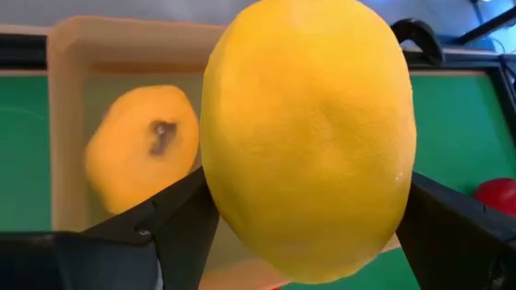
Input: Give the horizontal offset in the image from the fingertips to the red fruit located at (507, 194). Use inches.
Output: Right 10.3 inches.
Input: Tell me how much farther the gripper must advance to line up with the red fruit located at (507, 194). Use inches.
Output: 7.7 inches.
Input: How far away does the yellow oval toy lemon located at (307, 124) sit from the point where this was shot? Use inches.
Output: 2.9 inches.
